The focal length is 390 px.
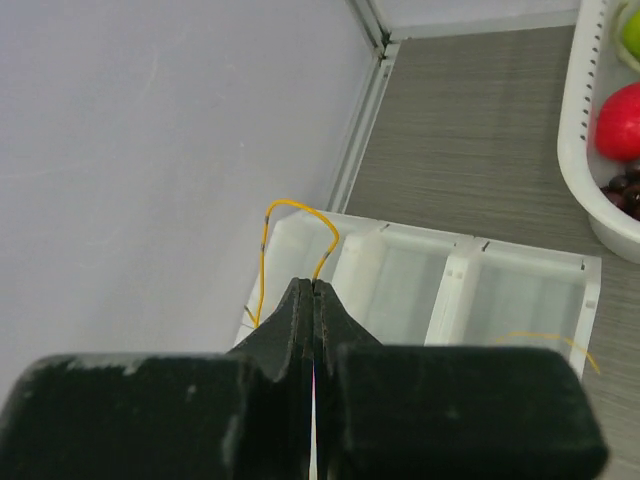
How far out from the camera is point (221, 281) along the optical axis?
497 mm

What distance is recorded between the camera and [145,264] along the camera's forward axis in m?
0.404

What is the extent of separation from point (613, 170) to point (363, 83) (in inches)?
15.35

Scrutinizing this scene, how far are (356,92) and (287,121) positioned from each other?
17.4 cm

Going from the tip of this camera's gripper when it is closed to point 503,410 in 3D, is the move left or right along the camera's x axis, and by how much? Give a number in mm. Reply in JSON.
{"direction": "right", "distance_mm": 18}

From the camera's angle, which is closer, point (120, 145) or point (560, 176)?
point (120, 145)

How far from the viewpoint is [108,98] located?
33.9 centimetres

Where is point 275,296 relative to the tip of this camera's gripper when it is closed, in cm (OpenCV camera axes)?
(-5.9, 5.6, 38.9)

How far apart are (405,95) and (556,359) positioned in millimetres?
605

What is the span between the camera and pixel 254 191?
511 millimetres

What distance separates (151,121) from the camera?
37.6 centimetres

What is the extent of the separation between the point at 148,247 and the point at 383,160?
338 mm

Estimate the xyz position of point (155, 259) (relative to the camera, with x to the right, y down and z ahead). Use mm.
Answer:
(-174, 18, 412)

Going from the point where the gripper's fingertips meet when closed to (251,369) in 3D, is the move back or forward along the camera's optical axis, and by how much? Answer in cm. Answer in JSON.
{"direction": "back", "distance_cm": 11.3}

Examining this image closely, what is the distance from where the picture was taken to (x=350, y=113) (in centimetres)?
64.1

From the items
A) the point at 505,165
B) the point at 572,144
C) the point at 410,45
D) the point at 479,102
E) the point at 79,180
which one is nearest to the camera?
the point at 572,144

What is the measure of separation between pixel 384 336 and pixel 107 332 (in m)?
0.308

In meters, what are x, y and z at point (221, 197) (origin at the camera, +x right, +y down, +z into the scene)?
(-0.119, -0.053, 0.469)

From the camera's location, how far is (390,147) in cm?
56.8

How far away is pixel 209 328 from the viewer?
497mm

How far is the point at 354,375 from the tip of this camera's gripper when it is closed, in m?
0.115

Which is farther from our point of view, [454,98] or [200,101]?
[454,98]

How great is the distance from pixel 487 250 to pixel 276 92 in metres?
0.322

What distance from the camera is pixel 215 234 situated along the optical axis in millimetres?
474

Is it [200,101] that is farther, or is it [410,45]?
[410,45]

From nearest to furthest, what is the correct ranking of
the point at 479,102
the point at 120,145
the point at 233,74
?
the point at 120,145
the point at 233,74
the point at 479,102

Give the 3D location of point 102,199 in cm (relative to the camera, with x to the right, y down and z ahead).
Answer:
(-19.9, -3.9, 35.4)
